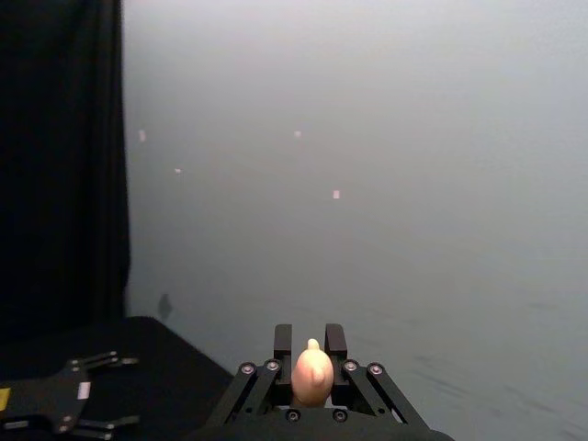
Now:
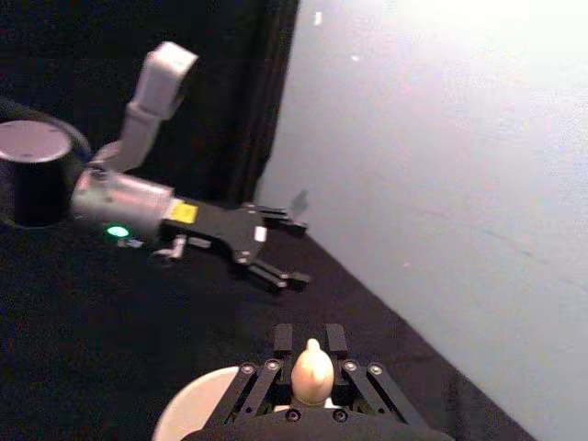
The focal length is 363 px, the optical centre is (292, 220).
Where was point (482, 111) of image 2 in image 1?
[274, 212]
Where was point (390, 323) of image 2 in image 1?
hidden
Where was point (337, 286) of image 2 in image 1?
[204, 386]
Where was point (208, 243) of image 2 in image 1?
[25, 423]
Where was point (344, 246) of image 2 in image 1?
[209, 341]
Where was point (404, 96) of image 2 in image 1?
[221, 202]
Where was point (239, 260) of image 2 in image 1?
[60, 429]
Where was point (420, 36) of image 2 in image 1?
[220, 152]
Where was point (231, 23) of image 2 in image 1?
[58, 152]
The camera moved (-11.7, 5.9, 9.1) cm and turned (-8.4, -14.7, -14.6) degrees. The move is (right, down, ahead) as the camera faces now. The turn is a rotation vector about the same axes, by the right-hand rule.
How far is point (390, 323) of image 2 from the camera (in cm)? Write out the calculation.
Match in image 1: hidden, so can't triangulate
Depth by eye ≈ 53.0 cm
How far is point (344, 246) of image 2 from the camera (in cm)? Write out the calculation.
Match in image 1: (209, 341)
Lens distortion: small
With the camera's turn undone = (209, 341) rotated by (8.4, 14.7, 14.6) degrees = (285, 270)
Shift in x = 285 - 344 = -59 px
Pixels from centre = 285 - 292 = -7 px
Depth = (focal length · move right - pixels from centre · move ahead) / shift = (363 · (-11.7) - (-7) · 9.1) / (-59) = (-4247.1 - (-63.7)) / (-59) = -4183.4 / (-59) = 70.9 cm
